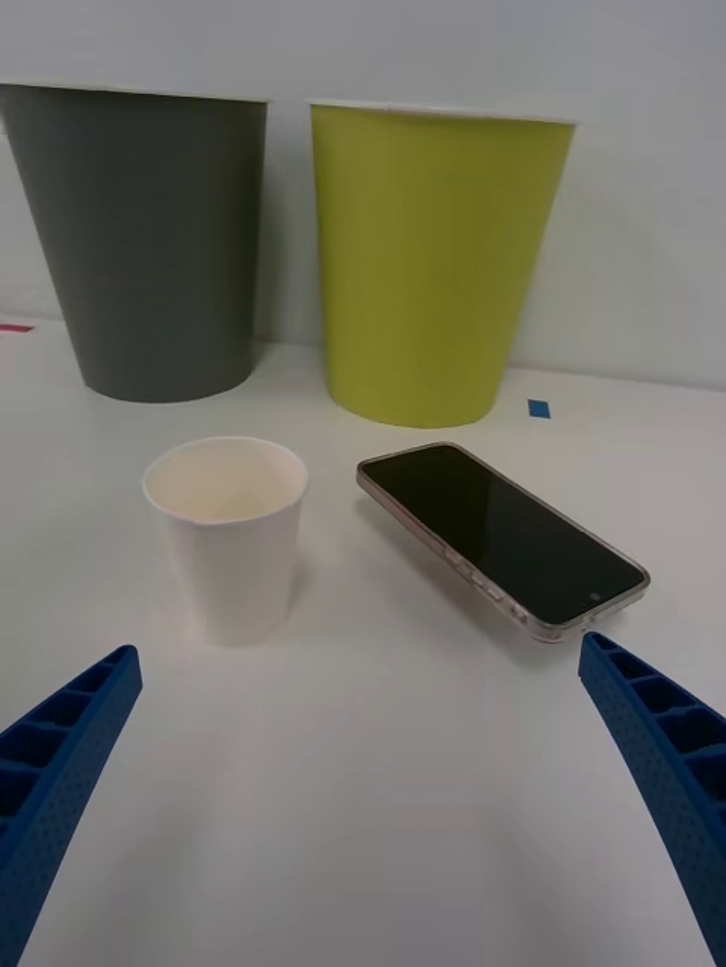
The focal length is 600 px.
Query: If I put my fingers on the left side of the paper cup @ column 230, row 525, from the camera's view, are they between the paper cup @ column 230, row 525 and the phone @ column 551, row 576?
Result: no
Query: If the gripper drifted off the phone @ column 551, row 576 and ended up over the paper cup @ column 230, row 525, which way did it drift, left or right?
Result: left
